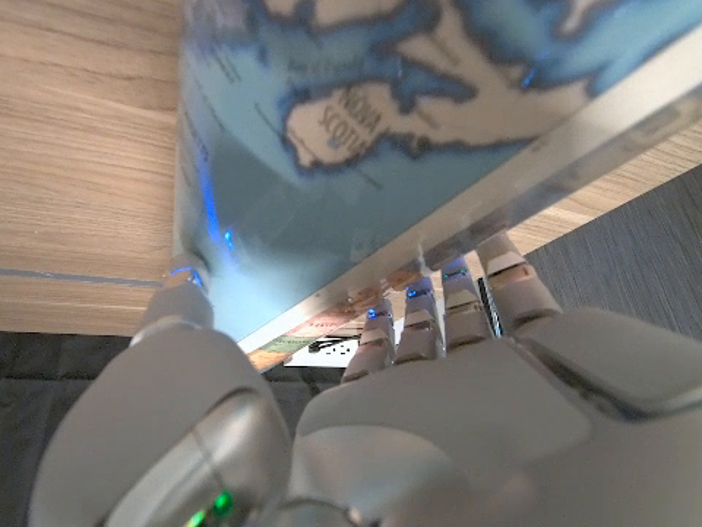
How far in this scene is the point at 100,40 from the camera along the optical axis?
0.435 ft

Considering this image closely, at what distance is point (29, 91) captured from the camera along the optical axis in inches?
5.78

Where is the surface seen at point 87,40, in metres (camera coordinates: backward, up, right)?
(-0.132, 0.088, -0.114)

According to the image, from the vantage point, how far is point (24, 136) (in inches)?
6.59

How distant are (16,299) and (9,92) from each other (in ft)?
1.16

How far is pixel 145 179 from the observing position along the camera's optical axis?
20.8 centimetres

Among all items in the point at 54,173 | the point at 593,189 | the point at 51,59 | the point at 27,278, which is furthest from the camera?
the point at 27,278

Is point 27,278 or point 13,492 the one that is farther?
point 13,492

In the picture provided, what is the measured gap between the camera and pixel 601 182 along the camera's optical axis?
258 millimetres

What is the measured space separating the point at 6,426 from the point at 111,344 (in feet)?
0.65

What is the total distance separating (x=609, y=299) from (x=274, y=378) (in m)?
1.34

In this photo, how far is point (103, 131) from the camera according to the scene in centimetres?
17.1

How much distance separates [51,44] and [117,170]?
3.02 inches

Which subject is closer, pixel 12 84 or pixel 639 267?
pixel 12 84

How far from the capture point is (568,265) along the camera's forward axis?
1.51 metres

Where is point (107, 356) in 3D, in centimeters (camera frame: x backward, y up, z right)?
(-58.2, -16.8, -48.0)

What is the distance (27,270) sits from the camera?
29.9 cm

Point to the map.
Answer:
(435, 119)
